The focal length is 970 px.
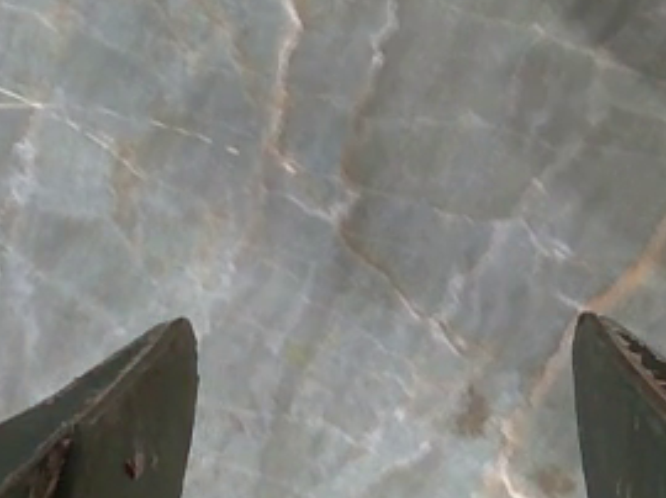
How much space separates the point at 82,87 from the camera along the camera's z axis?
0.784 feet

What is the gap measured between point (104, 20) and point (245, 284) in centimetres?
7.2

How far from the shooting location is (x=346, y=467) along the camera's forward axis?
0.249 metres

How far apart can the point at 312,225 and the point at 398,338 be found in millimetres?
35

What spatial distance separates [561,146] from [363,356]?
7.0 cm

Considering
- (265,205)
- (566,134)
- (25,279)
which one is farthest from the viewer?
(25,279)

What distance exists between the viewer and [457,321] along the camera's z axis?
0.231 m

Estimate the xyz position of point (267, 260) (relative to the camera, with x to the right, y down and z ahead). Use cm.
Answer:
(-1.6, 0.3, 23.9)

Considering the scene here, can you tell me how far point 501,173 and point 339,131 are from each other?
39 mm

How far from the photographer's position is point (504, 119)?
21.5cm

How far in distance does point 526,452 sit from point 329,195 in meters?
0.079

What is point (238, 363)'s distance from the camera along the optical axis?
24.8 cm

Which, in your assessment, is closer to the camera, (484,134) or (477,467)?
(484,134)

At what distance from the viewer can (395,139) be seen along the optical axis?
8.77 inches

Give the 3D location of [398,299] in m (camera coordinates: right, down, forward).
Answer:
(0.016, 0.012, 0.233)

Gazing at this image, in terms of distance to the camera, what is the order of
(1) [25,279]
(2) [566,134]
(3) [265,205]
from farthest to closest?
1. (1) [25,279]
2. (3) [265,205]
3. (2) [566,134]

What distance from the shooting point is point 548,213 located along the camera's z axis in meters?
0.218

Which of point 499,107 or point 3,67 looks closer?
point 499,107

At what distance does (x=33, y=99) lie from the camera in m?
0.243

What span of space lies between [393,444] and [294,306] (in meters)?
0.043

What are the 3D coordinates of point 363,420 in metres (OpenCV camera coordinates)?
(0.008, 0.043, 0.244)

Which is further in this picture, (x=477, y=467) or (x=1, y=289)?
(x=1, y=289)

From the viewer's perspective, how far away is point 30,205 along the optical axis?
9.89 inches
